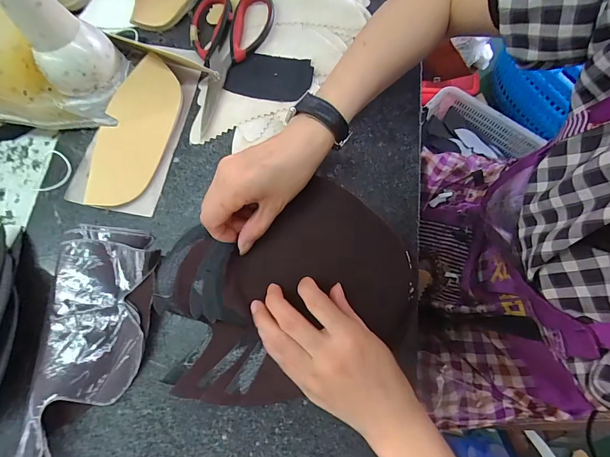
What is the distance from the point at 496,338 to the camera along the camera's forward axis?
1.371 ft

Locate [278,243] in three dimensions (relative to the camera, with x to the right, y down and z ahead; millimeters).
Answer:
(-24, 14, 306)

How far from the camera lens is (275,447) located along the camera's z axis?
288 millimetres

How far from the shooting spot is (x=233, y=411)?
29.6 centimetres

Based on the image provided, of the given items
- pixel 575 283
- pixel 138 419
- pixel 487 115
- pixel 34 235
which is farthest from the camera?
pixel 487 115

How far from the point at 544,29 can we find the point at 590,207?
0.129m

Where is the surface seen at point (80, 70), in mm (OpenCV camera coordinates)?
(-208, -146, 314)

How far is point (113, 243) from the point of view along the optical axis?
328mm

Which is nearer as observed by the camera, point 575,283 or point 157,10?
point 575,283

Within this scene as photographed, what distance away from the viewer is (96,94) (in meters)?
0.338

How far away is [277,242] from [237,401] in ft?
0.451

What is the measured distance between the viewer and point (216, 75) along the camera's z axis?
375 mm

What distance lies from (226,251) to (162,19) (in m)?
0.298

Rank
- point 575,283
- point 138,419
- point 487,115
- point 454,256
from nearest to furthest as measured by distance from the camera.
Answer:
1. point 575,283
2. point 138,419
3. point 454,256
4. point 487,115

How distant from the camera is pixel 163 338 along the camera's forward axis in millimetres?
315

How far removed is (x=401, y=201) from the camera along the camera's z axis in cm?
34.3

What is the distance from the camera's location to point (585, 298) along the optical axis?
0.243 metres

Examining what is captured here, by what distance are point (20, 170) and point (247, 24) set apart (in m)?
0.312

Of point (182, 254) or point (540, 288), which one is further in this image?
point (182, 254)

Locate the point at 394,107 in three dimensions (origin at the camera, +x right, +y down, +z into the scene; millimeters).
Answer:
(99, -134, 371)

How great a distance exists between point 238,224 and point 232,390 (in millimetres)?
143

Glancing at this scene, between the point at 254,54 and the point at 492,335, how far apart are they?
440mm
